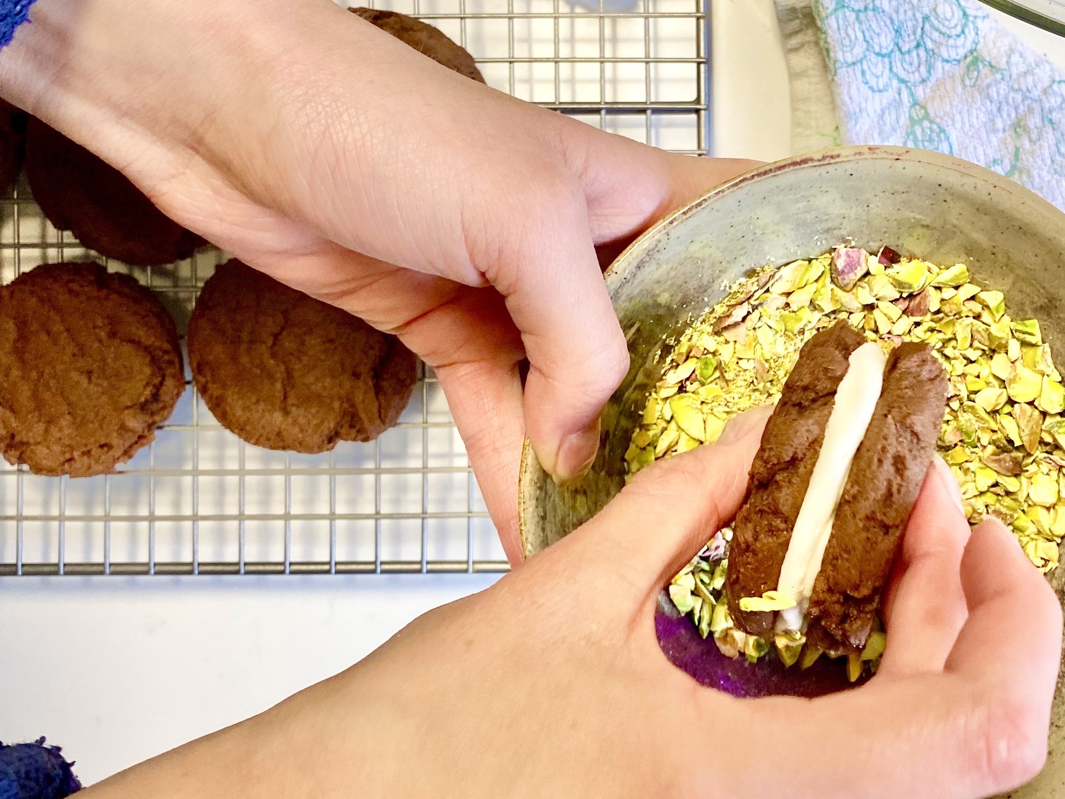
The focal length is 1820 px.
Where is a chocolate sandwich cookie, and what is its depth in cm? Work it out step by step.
Pixel: (834, 491)
Edge pixels: (780, 641), (881, 350)
Size in the image = √((881 - 780)² + (641 - 350)²) = 308 px
Actual size ≈ 6.3 cm
Distance from the camera = focal length · actual size / size in the image = 1820 · 6.3 / 308 = 37.2 cm
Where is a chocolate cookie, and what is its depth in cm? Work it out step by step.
Pixel: (293, 365)
Edge pixels: (189, 321), (399, 411)
Size in the image = √((399 - 189)² + (411 - 321)²) = 228 px
Actual size ≈ 6.2 cm
Distance from the camera = focal length · actual size / size in the image = 1820 · 6.2 / 228 = 49.5 cm
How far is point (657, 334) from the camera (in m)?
0.438
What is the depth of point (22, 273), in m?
0.513
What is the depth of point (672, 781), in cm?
32.6
